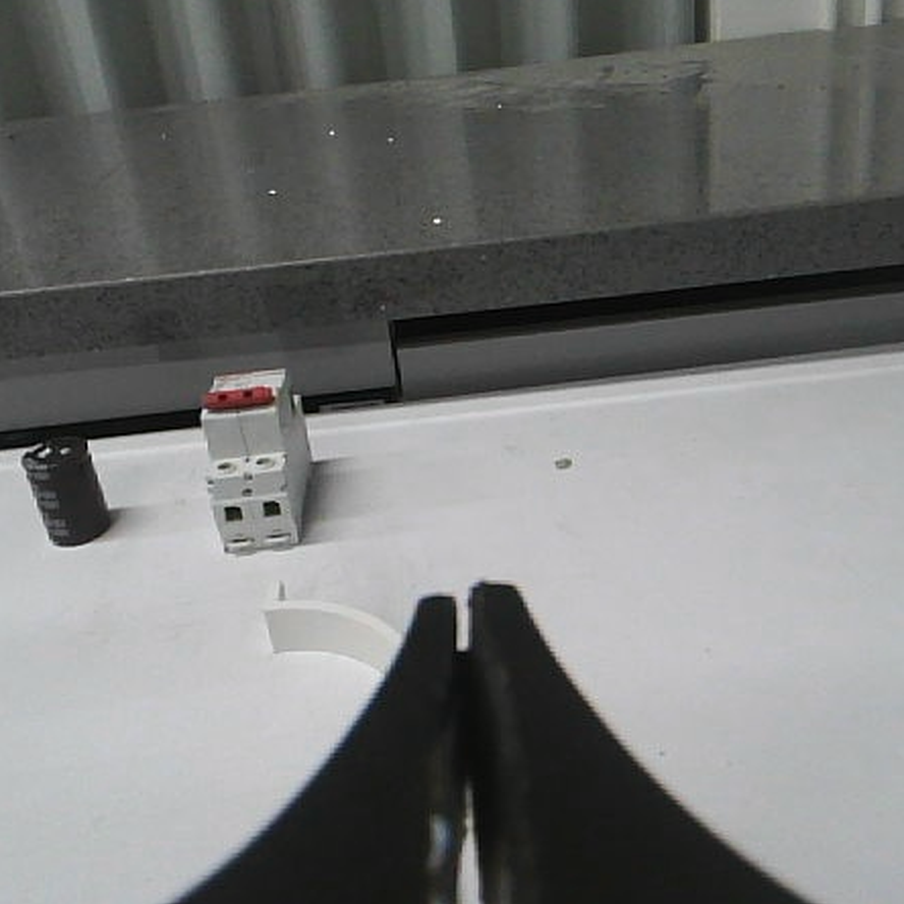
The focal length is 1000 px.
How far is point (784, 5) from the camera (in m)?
1.091
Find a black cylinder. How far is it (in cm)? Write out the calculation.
Location: (58, 467)
Edge pixels: (50, 441), (82, 542)
Span in pixels = √((82 − 50)² + (542 − 441)²) = 106 px
Physical span ≈ 5.1 cm
Depth = focal length × physical span ÷ span in pixels = 1000 × 5.1 ÷ 106 = 48.1 cm
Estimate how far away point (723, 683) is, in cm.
36.2
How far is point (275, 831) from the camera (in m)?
0.070
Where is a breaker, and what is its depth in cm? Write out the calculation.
Location: (253, 418)
Edge pixels: (251, 373), (264, 548)
Span in pixels = √((264 − 251)² + (548 − 373)²) = 175 px
Physical span ≈ 8.2 cm
Depth = focal length × physical span ÷ span in pixels = 1000 × 8.2 ÷ 175 = 46.9 cm
